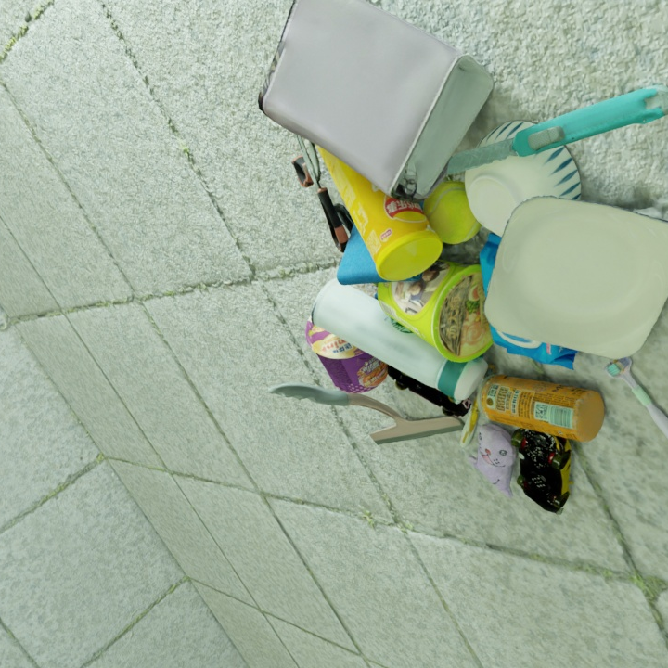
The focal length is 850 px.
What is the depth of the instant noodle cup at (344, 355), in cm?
115.3
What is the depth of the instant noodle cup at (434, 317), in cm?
96.7
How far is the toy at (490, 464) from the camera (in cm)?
111.8
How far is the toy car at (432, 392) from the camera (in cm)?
110.9
